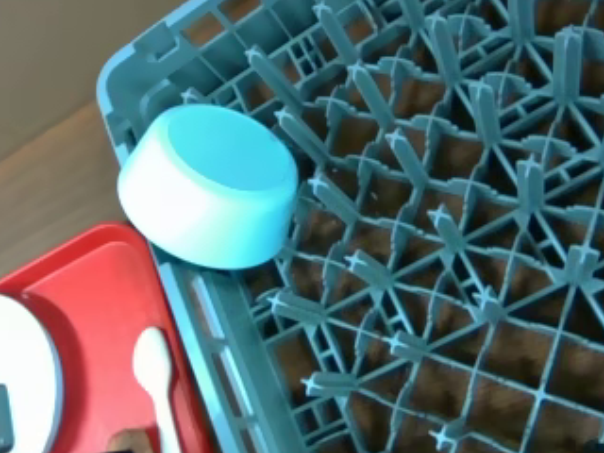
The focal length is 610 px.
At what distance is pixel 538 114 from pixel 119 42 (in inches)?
13.61

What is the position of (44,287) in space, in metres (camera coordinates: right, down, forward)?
(-0.231, 0.055, 0.536)

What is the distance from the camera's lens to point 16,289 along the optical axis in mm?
542

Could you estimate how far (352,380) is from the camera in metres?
0.404

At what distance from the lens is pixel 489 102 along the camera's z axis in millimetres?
381

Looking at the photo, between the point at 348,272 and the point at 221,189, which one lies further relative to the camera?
the point at 348,272

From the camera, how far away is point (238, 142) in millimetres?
377

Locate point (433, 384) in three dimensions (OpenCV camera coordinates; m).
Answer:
(0.083, 0.101, 0.391)

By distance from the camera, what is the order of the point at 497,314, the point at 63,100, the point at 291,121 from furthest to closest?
1. the point at 63,100
2. the point at 291,121
3. the point at 497,314

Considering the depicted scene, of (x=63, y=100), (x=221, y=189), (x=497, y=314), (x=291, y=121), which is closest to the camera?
(x=221, y=189)

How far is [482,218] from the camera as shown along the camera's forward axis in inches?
15.92

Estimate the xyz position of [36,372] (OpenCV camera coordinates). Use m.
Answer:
(-0.225, 0.124, 0.505)

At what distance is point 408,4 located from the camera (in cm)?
42.9

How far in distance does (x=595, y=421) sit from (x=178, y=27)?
0.367 metres

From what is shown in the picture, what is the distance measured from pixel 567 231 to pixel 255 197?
192 mm

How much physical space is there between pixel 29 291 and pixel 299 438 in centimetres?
29.2

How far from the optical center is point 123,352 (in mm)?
490

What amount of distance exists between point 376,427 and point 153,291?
0.207 m

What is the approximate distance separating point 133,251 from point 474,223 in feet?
0.905

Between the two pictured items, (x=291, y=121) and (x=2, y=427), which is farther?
(x=291, y=121)

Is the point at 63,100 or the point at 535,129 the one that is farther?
the point at 63,100

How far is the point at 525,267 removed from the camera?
0.384 meters

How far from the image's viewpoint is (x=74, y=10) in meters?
0.481
